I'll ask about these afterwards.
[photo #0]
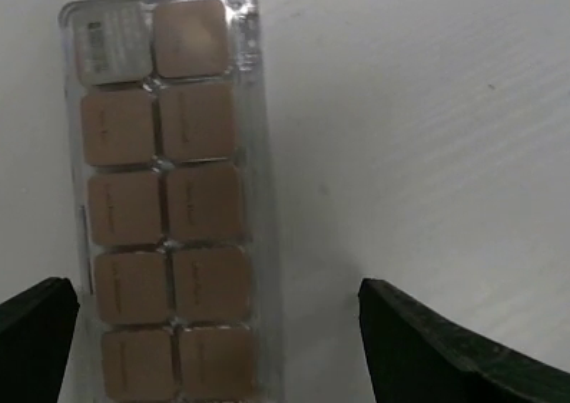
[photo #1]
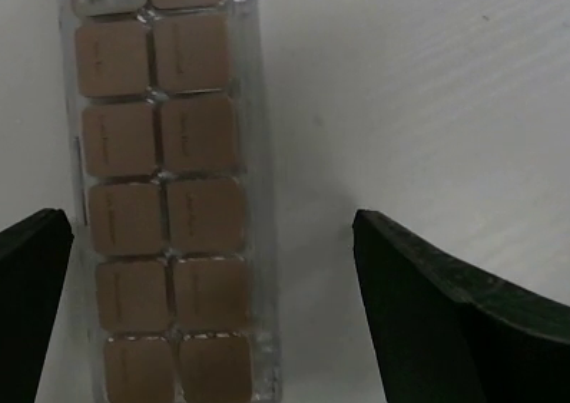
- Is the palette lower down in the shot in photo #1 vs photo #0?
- No
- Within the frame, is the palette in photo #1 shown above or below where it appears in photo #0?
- Above
